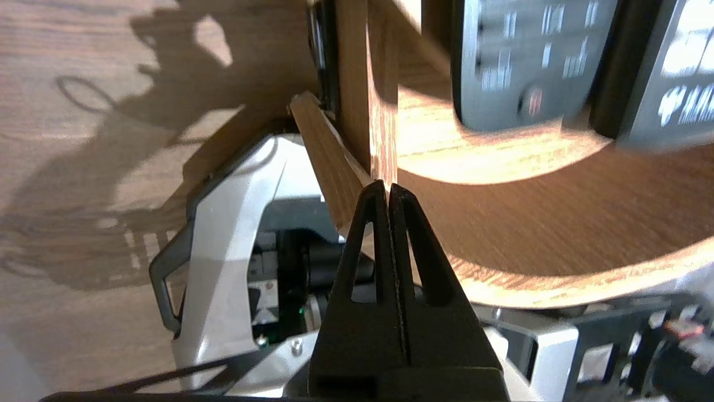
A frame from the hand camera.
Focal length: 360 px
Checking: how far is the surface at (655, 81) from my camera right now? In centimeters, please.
10.8 cm.
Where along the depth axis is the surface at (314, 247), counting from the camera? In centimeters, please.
63.1 cm.
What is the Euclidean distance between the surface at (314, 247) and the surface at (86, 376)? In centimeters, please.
74.4 cm.
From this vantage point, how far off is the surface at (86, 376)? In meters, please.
0.892 m.
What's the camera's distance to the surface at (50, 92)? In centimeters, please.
59.9 cm.
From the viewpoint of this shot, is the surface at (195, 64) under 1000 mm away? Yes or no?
Yes.
